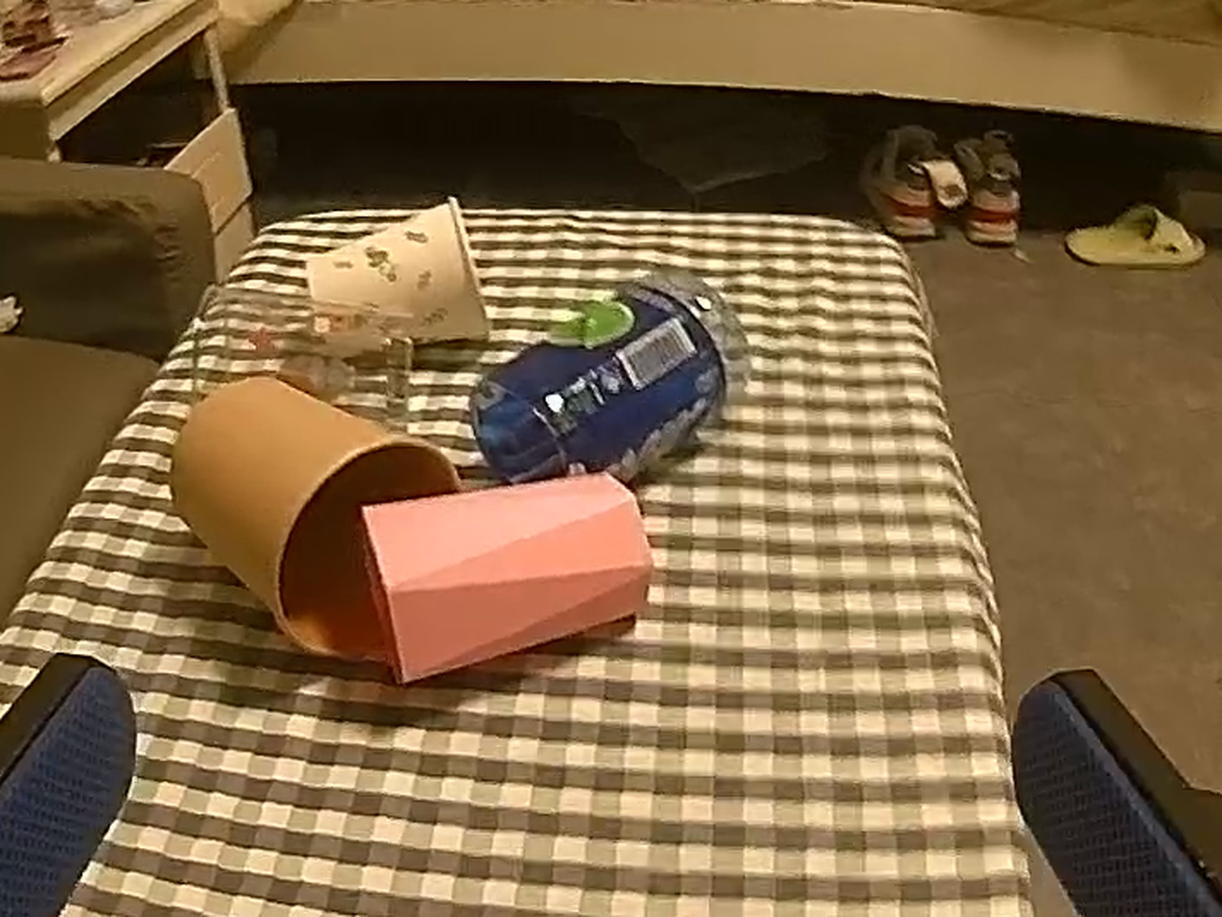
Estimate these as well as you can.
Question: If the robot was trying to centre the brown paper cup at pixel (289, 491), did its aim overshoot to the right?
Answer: yes

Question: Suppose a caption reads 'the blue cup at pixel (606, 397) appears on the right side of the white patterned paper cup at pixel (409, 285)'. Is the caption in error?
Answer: no

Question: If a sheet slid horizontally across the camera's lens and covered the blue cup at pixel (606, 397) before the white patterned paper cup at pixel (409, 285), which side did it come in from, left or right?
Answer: right

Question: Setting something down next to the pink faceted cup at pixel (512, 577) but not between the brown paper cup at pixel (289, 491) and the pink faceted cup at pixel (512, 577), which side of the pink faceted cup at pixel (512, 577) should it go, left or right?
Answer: right

